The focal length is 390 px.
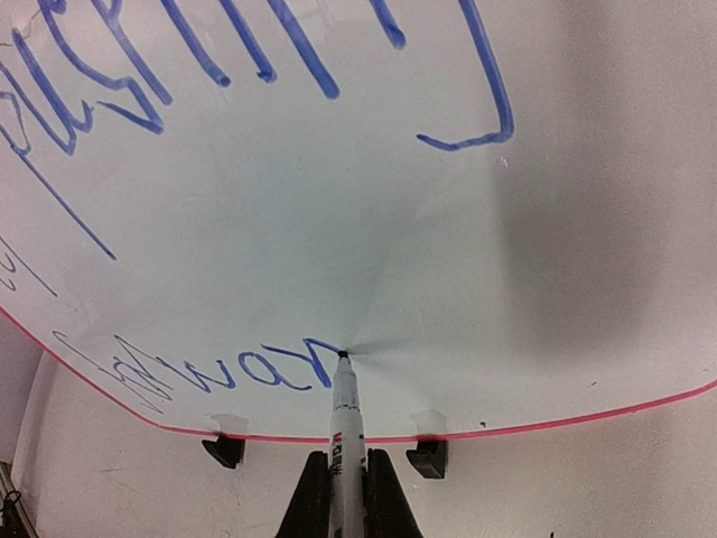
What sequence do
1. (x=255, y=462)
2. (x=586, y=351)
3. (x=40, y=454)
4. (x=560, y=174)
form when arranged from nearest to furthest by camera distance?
1. (x=560, y=174)
2. (x=586, y=351)
3. (x=255, y=462)
4. (x=40, y=454)

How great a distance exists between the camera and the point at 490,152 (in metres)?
0.08

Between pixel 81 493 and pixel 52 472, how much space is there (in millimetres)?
108

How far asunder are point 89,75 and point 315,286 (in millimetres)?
92

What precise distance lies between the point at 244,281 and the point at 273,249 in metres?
0.02

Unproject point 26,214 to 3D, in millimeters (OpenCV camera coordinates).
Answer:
(-133, -23, 118)

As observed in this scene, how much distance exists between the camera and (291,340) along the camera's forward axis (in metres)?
0.15

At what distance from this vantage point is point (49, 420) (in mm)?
436

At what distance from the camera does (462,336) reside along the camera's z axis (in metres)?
0.13

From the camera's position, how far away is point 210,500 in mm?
264

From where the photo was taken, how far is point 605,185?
7.9cm

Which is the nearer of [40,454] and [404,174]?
[404,174]

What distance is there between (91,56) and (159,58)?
2.2 cm

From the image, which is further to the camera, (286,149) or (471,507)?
(471,507)

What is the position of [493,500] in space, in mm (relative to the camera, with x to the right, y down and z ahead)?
(81, 130, 183)

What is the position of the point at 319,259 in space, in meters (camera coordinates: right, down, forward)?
(-0.009, -0.004, 0.112)

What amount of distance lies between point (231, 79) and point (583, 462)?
0.23 metres

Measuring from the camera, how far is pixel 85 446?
36.9cm

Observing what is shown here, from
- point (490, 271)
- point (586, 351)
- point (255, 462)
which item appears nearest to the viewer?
point (490, 271)

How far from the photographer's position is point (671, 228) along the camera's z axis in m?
0.08

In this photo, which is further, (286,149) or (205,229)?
(205,229)

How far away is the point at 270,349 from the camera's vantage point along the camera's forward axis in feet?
0.51

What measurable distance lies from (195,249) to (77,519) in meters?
0.47
